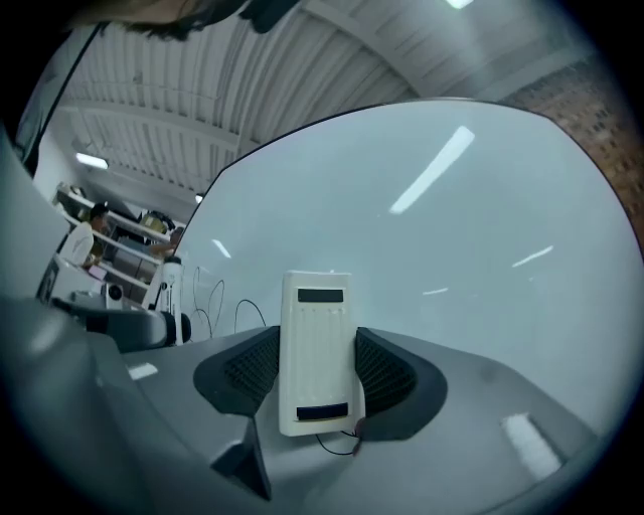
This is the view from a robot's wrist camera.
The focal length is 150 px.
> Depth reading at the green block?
Not in frame.
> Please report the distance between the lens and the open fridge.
Not visible.
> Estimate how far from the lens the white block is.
3.5 in.
